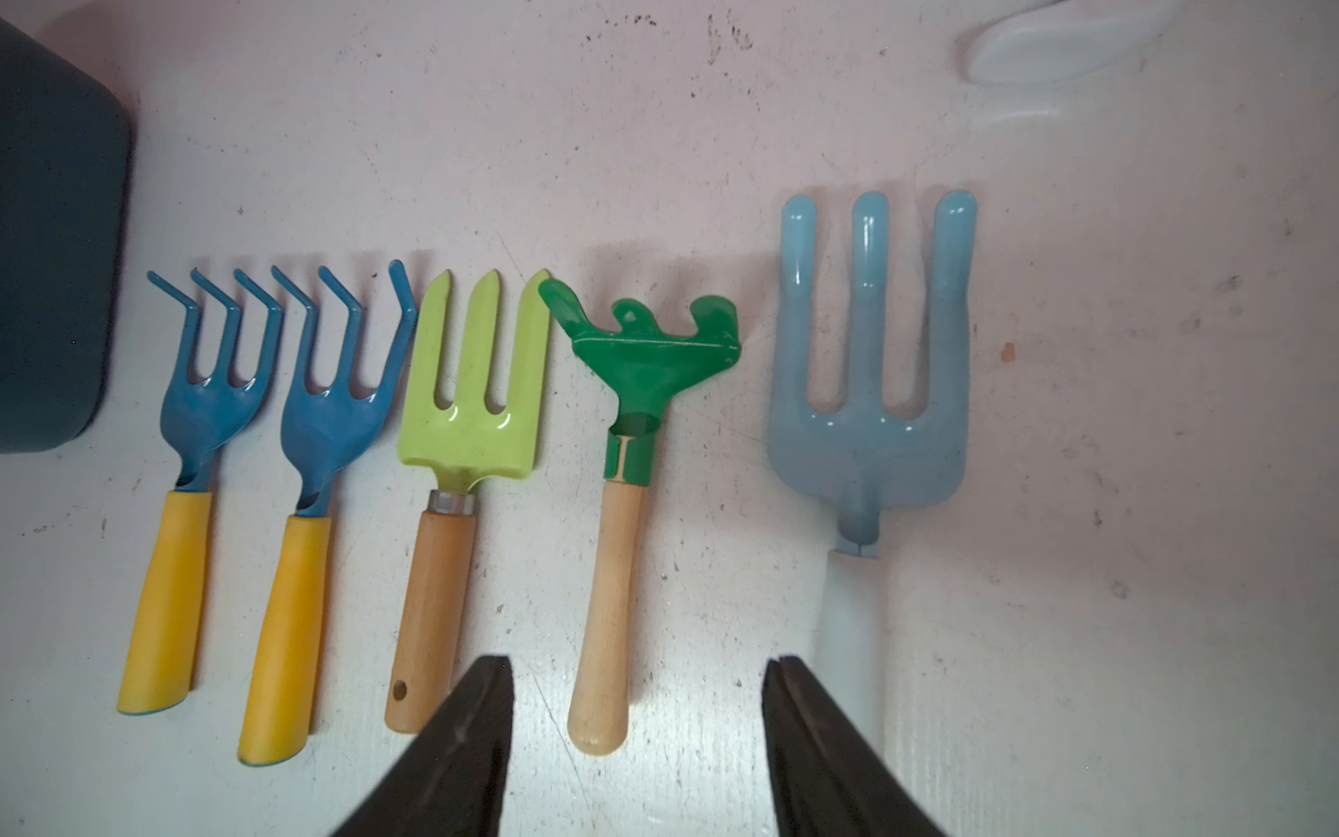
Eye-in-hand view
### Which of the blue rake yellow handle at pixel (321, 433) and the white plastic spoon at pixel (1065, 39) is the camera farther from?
blue rake yellow handle

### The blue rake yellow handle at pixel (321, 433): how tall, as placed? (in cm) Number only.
2.2

